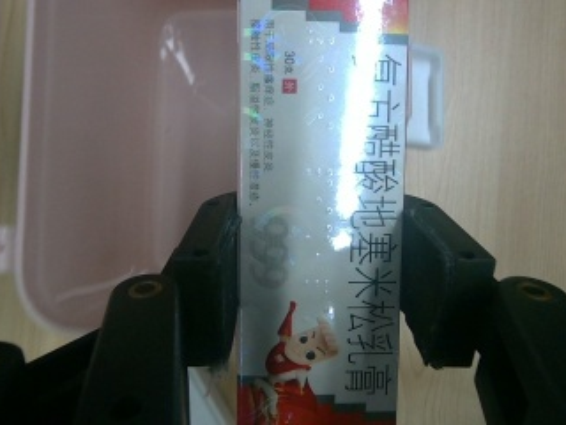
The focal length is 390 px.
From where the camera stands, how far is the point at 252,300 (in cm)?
9.2

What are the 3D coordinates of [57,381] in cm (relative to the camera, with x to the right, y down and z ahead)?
(-3.9, 2.9, 6.6)

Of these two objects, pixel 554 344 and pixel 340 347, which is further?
pixel 340 347

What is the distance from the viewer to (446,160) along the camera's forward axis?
0.280m

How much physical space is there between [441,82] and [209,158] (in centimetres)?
18.2

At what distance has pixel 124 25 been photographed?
30.3 cm

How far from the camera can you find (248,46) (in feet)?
0.297

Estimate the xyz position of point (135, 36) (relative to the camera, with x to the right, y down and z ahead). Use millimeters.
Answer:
(-117, -140, 302)

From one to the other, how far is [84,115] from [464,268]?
311 mm

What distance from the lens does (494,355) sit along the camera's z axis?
0.070m

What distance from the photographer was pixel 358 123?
0.091 meters

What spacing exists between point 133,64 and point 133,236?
13.5cm

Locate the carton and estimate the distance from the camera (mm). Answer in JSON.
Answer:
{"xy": [322, 202], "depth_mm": 92}

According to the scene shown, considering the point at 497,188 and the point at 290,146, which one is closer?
the point at 290,146

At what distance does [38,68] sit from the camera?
30.0 centimetres

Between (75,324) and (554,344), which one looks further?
(75,324)

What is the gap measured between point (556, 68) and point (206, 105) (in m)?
0.259

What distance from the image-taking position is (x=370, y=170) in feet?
0.301
